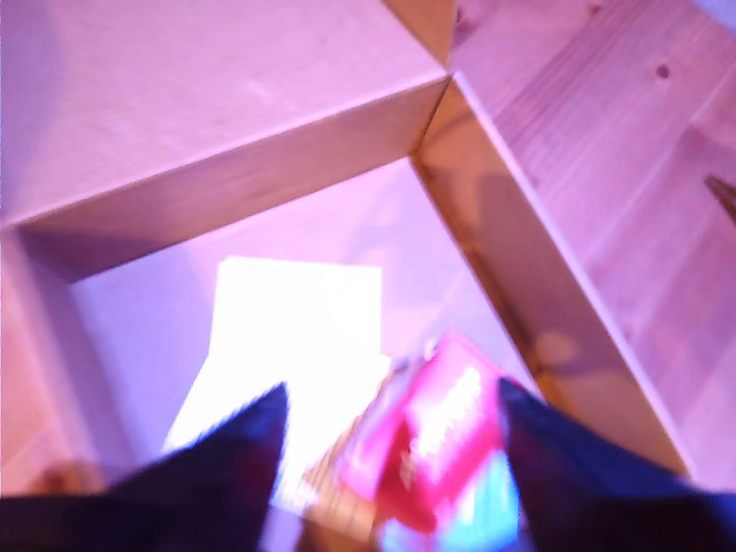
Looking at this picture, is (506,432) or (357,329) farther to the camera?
(357,329)

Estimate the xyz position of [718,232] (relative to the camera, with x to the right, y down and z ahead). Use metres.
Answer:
(0.227, -0.031, 0.342)

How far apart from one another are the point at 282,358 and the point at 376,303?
2.48 inches

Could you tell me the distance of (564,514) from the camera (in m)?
0.09

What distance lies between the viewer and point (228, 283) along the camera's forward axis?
0.29 meters

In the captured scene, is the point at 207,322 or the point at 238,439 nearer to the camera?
the point at 238,439

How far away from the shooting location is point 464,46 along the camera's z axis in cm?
37.2

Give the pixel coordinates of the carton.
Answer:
(430,443)

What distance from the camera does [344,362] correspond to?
0.937 ft

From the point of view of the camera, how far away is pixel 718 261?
0.33m

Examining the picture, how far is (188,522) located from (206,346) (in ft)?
0.70

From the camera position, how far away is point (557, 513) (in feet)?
0.31

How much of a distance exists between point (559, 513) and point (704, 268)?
302 mm

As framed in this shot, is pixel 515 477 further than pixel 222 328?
No

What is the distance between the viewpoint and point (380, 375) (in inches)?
11.20

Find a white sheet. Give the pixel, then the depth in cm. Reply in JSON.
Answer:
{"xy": [300, 334], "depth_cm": 28.9}

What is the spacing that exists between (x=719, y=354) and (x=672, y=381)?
0.04 metres

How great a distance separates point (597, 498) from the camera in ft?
0.26

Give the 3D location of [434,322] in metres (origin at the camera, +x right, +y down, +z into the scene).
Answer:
(0.036, 0.024, 0.299)
